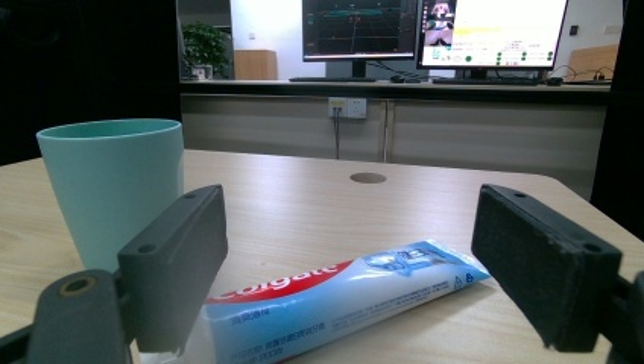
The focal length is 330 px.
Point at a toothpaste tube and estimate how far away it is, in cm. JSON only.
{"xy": [271, 320], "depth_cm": 14.9}
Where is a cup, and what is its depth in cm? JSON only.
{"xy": [113, 158], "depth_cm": 19.4}
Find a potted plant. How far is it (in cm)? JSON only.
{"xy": [204, 38], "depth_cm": 226.3}
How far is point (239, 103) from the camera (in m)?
1.584
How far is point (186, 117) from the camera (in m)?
1.684
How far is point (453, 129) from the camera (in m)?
1.406
